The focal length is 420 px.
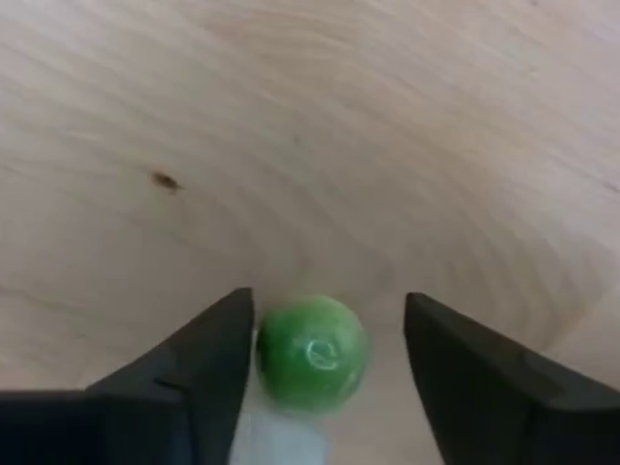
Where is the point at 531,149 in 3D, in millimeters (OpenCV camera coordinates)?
(53, -20, 102)

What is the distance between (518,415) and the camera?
63mm

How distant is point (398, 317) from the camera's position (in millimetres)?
118

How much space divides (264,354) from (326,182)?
0.143 feet

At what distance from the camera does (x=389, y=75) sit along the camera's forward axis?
9.1cm

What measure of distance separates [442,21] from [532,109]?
30 millimetres

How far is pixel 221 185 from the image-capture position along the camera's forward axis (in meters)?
0.10

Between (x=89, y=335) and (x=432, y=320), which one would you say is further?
(x=89, y=335)

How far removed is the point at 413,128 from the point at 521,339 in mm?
74

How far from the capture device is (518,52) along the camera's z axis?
0.09 metres

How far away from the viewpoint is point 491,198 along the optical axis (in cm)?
10.6

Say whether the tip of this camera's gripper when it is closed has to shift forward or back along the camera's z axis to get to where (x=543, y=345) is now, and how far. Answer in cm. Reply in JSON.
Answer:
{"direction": "forward", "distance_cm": 1.8}

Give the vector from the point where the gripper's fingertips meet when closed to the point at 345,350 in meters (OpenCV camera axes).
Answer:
(0.002, 0.008, -0.012)

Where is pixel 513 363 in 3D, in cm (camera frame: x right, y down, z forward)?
(3.3, 2.2, 7.0)

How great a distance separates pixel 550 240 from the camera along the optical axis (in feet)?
0.37

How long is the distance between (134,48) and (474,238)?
0.300 ft

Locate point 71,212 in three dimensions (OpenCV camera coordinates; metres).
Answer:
(-0.057, -0.005, 0.097)

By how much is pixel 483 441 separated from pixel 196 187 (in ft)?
0.25

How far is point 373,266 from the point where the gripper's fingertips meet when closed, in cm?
1.5

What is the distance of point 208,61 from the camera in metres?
0.09

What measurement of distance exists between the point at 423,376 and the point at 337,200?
45 millimetres

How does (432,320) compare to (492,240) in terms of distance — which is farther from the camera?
(492,240)

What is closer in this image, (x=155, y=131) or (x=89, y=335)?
(x=155, y=131)

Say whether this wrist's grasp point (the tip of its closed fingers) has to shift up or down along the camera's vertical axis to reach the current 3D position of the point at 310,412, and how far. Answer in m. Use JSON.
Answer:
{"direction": "down", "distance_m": 0.025}

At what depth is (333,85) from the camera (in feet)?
0.30
